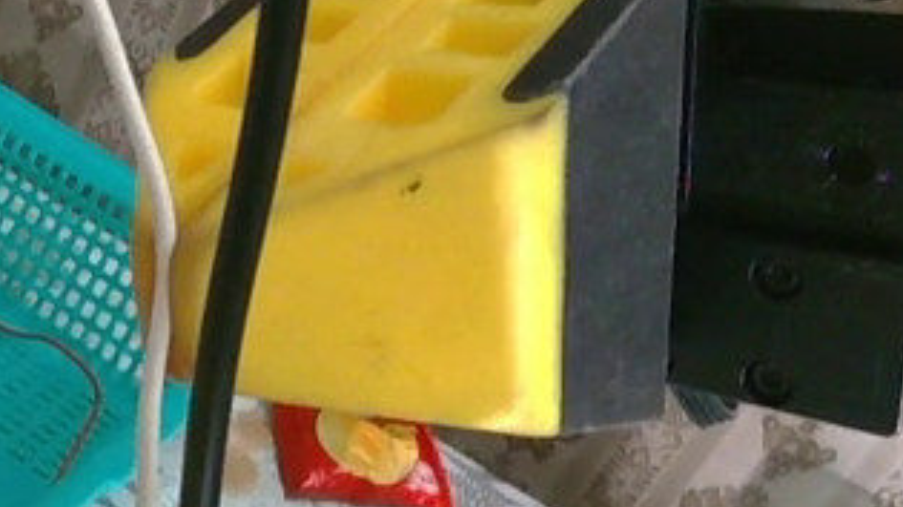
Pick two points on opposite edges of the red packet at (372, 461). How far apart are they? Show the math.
Actual size ≈ 9.7 cm
Edges: (277, 449), (444, 471)
Apparent size = √((444 − 277)² + (471 − 449)²) = 168 px
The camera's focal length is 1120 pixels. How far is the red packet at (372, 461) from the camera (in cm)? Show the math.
Depth = focal length × actual size / apparent size = 1120 × 9.7 / 168 = 64.7 cm
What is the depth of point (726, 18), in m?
0.149
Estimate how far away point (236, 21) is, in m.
0.133
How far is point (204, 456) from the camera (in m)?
0.098
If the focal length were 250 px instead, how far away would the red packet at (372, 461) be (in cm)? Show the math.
Depth = focal length × actual size / apparent size = 250 × 9.7 / 168 = 14.4 cm
